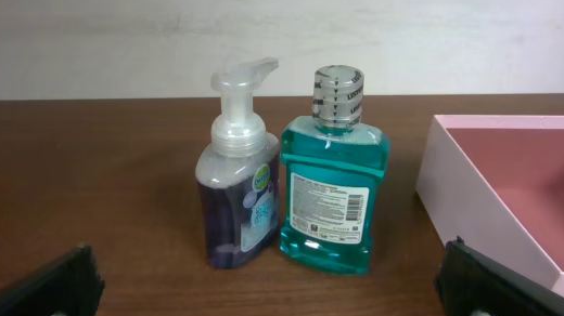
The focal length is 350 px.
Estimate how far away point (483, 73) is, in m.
0.615
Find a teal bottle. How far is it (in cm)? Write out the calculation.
Pixel: (334, 148)
Edge pixels: (286, 169), (385, 170)
Span in pixels = sqrt((385 - 286)^2 + (170 - 169)^2) = 99 px
Actual span: about 7.0 cm
Depth = focal length * actual span / span in pixels = 350 * 7.0 / 99 = 24.7 cm
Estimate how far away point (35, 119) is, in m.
0.567
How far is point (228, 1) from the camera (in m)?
0.559
